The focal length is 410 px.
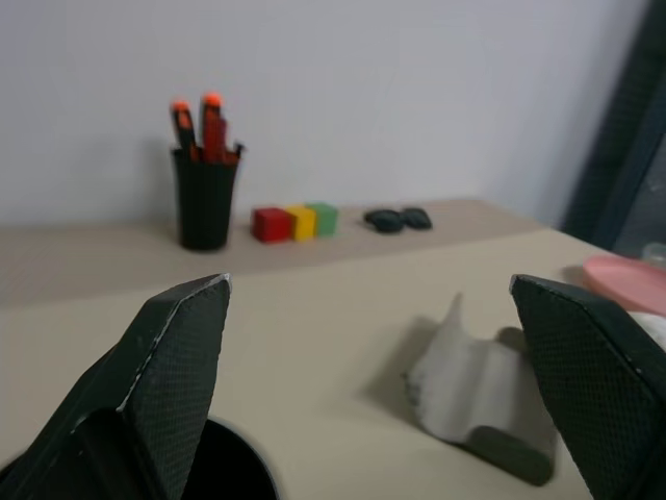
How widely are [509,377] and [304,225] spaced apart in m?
0.331

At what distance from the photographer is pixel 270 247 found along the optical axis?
1.788 ft

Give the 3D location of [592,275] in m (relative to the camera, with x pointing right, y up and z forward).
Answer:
(0.372, -0.031, 0.577)

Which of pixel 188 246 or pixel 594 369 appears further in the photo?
pixel 188 246

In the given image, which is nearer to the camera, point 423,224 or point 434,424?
point 434,424

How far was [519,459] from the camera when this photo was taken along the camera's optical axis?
26.3cm

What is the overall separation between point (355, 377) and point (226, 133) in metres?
0.299

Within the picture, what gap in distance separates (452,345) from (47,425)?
0.367 meters

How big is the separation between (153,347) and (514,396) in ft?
1.119

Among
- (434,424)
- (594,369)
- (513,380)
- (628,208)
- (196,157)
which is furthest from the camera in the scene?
(628,208)

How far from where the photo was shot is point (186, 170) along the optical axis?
18.01 inches

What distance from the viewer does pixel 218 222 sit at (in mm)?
494

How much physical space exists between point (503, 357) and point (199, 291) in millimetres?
369

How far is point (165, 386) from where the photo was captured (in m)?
0.067

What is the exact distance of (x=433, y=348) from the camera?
0.330 m

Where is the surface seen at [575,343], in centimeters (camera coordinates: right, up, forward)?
(4.5, -1.7, 7.5)

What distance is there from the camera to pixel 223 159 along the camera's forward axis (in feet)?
1.522

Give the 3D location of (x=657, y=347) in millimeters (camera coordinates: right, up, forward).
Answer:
(52, -15, 65)

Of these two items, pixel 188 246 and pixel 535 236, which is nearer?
pixel 188 246

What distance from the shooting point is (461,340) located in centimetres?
40.2

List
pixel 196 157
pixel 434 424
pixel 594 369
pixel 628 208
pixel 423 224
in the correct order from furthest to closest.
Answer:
pixel 628 208 > pixel 423 224 > pixel 196 157 > pixel 434 424 > pixel 594 369

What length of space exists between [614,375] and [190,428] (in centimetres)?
7.4

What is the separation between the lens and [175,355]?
0.070 m
